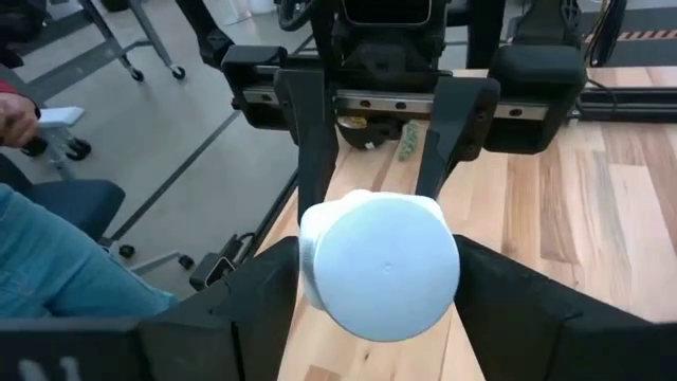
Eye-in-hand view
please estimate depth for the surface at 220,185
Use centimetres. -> 204.4 centimetres
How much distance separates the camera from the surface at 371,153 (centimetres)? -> 62.8 centimetres
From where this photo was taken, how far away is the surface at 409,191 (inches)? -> 21.3 inches
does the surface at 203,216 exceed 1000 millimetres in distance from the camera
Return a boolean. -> true
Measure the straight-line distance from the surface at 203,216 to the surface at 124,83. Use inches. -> 102.2 inches
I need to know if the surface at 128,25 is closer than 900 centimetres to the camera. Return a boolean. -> true
